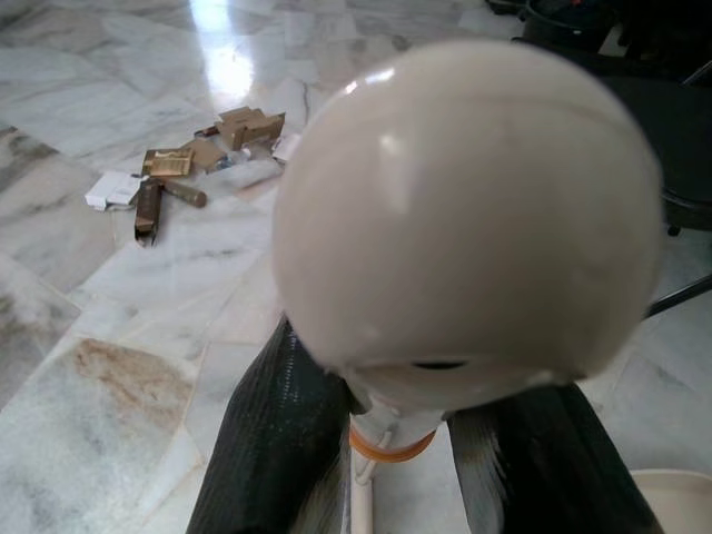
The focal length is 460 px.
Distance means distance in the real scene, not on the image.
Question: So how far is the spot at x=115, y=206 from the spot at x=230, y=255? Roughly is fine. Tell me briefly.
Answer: 34 cm

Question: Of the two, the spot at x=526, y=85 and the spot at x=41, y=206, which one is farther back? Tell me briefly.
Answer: The spot at x=41, y=206, by depth.

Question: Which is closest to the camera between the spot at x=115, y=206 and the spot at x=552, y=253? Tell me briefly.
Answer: Looks like the spot at x=552, y=253.

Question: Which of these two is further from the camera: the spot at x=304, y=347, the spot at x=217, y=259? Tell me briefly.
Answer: The spot at x=217, y=259 is deeper.

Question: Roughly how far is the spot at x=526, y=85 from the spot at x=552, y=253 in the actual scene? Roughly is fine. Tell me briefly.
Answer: They're about 3 cm apart.

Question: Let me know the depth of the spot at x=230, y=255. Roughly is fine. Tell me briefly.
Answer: Depth: 107 cm.

